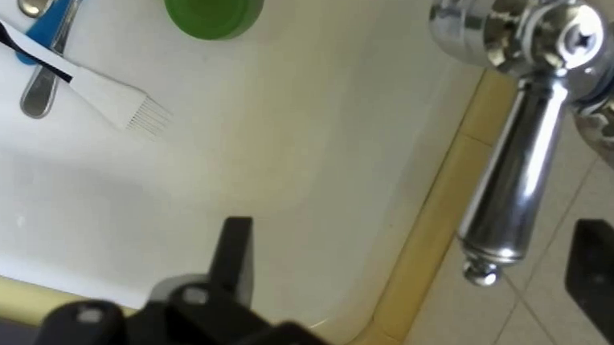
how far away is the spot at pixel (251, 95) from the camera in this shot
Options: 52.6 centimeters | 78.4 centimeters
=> 52.6 centimeters
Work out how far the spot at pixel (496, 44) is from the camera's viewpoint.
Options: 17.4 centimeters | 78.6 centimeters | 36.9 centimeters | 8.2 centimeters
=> 17.4 centimeters
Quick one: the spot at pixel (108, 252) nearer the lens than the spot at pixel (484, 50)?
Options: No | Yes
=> No
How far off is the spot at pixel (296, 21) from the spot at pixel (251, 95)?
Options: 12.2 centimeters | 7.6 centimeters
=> 7.6 centimeters
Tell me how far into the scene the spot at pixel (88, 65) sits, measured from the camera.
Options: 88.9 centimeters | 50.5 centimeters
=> 50.5 centimeters
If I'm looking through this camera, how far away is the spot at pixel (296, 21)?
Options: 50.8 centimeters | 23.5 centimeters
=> 50.8 centimeters
